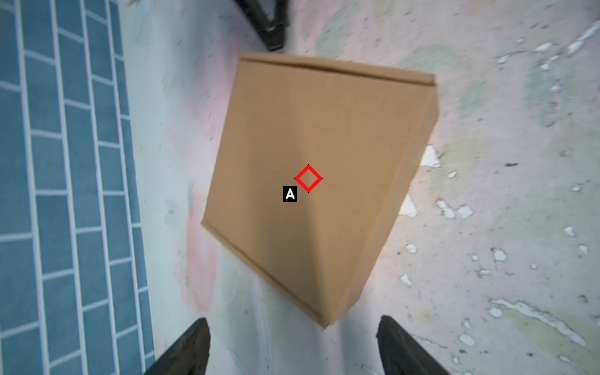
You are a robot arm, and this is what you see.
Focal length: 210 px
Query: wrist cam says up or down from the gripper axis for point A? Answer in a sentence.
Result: In the camera picture, the jaws need to travel toward point A by going up.
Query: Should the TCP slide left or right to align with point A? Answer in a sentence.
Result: In the photo, point A is found to the right of the gripper.
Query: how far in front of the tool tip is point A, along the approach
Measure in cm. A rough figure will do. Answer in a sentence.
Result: Measured along the approach axis, the fingertips are short of point A by 7 cm.
